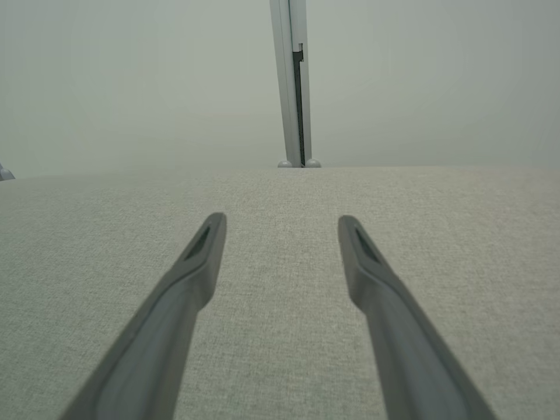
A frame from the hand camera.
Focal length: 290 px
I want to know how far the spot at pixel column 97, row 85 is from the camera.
689 millimetres.
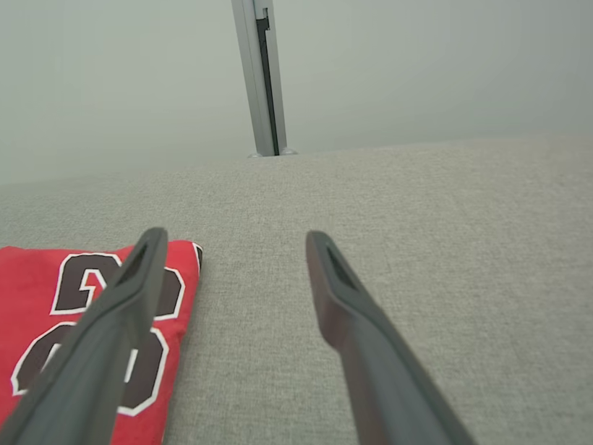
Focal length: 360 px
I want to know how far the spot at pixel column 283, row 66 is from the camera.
625 millimetres.
